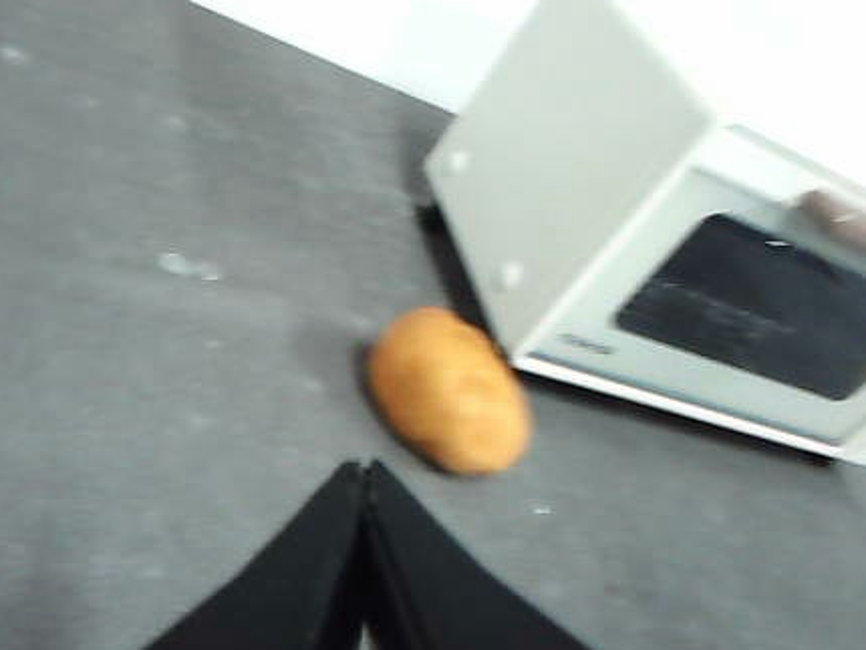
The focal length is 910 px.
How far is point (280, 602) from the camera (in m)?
0.089
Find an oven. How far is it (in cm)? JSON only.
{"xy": [709, 292], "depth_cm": 51.0}
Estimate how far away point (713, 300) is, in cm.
51.6
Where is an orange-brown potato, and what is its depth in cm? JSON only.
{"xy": [448, 393], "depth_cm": 43.8}
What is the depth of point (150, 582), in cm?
32.5
